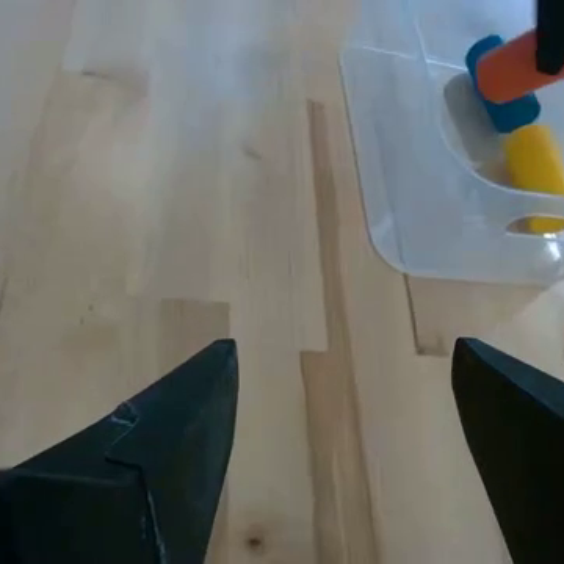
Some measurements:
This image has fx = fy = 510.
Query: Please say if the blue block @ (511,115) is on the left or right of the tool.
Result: right
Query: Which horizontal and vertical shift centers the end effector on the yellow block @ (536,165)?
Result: right 0.121m, then up 0.014m
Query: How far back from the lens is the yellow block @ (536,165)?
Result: 0.297m
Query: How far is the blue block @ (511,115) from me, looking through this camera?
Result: 0.321m
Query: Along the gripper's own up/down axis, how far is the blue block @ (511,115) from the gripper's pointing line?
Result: up 0.041m
